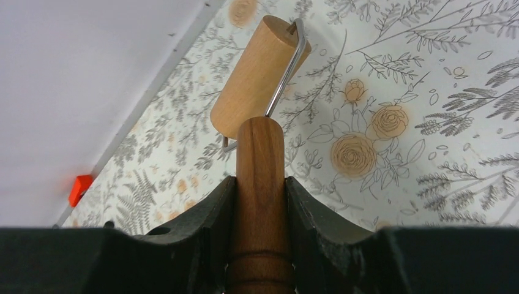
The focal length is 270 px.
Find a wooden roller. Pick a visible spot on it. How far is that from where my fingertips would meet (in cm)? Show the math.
Where the fingertips would meet: pixel (260, 182), depth ≈ 14.9 cm
Wooden roller: pixel (245, 95), depth ≈ 19.2 cm
Ahead = object depth − fingertip depth = 19.2 − 14.9 = 4.3 cm
Right of the fingertips ≈ -1.1 cm
Down from the fingertips ≈ -5.8 cm
Straight-line distance = √(ahead² + right² + down²) = √(4.3² + (-1.1)² + (-5.8)²) = 7.3 cm
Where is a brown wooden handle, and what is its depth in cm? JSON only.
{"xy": [260, 269], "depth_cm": 10.1}
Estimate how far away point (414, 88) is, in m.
0.200
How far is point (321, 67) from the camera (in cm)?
24.2
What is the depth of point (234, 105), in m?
0.200
